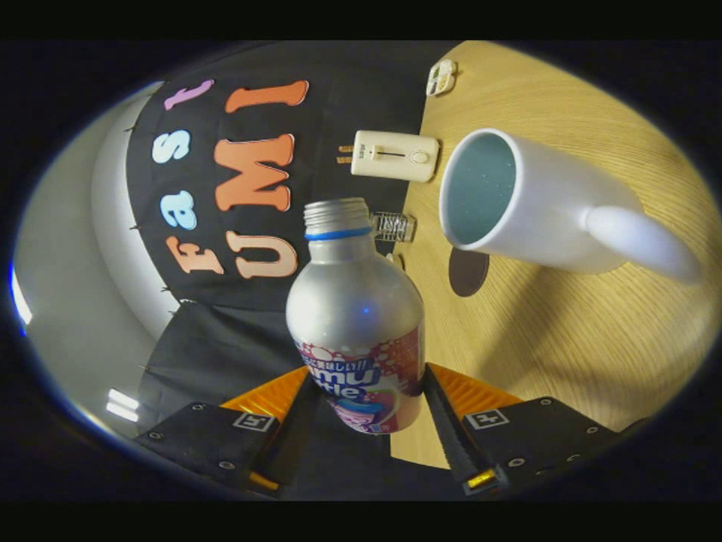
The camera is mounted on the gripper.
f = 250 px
Length of the straight line joining pixel <317, 300> and the bottle at <357, 323>? [mm] Number only. -> 19
How far does the bottle at <357, 323> lie from the point of view of this shot? [mm] Number only. -> 93
Can you tell how far pixel <334, 333> is from the camera? [mm] Number only. -> 93
Say how far pixel <309, 309> is from pixel <334, 333>. [mm] Number only. -> 15
how far is pixel <370, 358> from pixel <323, 357> in real life
[mm] Number only. -> 20
